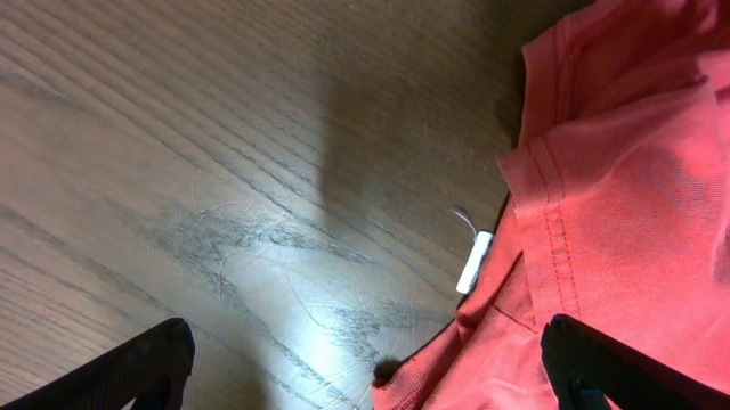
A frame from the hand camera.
Can you tell how far the spot at (21, 344) is from the camera (centimeters)? Answer in JSON.
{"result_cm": 19.3}
Distance of the spot at (21, 344) relative to the white neck tag located at (472, 262) (centimeters)? Answer in JSON.
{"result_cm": 23.7}
The white neck tag located at (472, 262) — depth (centimeters)? Answer in JSON.
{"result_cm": 17.6}
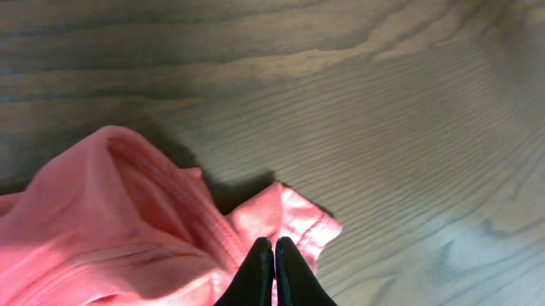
Can you tell how far the spot at (125, 48) is from the camera (centimeters)? Answer in JSON.
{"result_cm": 15.6}
Distance of the spot at (125, 48) relative to the shirt located at (129, 222) (centimeters)? Answer in JSON.
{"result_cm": 9.8}
The spot at (438, 34) — depth (centimeters)? Answer in JSON.
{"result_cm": 25.3}
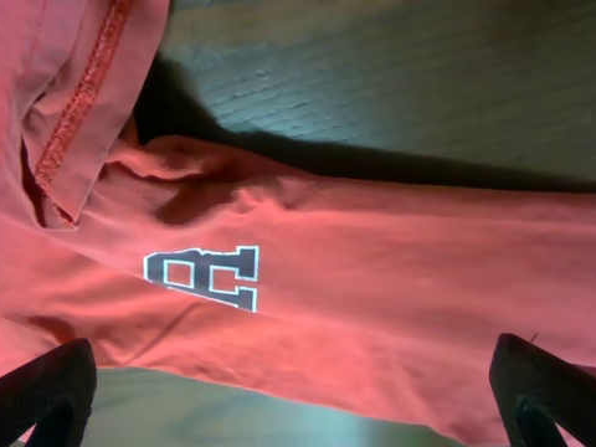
Can you tell how far the white letter located at (206, 276) is from the camera (centimeters)? Answer in JSON.
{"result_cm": 18.2}
Distance of the white letter located at (206, 276) relative to the shirt located at (419, 298) (centimeters)? Answer in JSON.
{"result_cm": 10.3}
The spot at (270, 66) — depth (centimeters)? Answer in JSON.
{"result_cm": 14.5}
